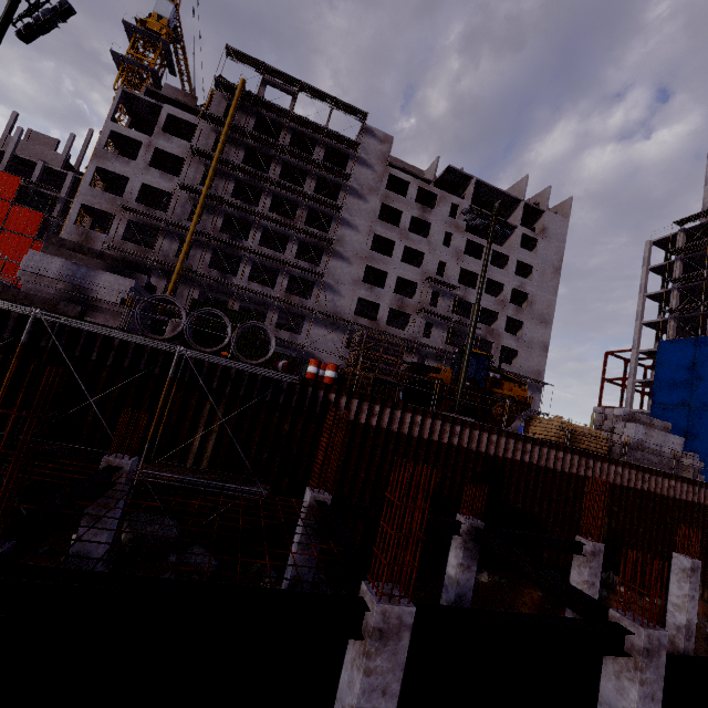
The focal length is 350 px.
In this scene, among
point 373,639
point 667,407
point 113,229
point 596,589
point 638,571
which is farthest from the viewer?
point 667,407

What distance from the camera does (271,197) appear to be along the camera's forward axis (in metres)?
38.4

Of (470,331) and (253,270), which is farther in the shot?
(253,270)

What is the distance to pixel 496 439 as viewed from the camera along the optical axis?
16.5 meters

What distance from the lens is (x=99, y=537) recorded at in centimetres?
804

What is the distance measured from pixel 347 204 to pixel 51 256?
31704 millimetres

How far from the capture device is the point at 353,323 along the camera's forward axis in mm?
38156

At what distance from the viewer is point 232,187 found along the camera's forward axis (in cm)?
3731

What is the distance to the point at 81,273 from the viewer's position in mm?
15008

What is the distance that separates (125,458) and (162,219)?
31.9 metres

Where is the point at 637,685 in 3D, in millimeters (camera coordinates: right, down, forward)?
(4731, 5524, 5902)

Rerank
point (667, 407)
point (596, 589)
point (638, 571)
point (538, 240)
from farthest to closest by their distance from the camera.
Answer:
point (538, 240), point (667, 407), point (596, 589), point (638, 571)

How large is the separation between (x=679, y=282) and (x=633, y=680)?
54330 millimetres

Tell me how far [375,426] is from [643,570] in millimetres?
16862

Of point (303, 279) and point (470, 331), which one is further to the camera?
point (303, 279)

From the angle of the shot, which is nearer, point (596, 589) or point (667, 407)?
point (596, 589)

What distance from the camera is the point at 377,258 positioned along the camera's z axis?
4156cm

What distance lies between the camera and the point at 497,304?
45969mm

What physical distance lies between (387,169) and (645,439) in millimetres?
37539

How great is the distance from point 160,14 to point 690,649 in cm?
7631

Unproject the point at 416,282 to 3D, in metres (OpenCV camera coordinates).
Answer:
(7.56, -8.64, 42.84)

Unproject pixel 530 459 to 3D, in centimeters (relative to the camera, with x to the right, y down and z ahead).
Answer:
(854, 511, 1712)

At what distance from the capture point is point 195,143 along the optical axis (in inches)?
1439
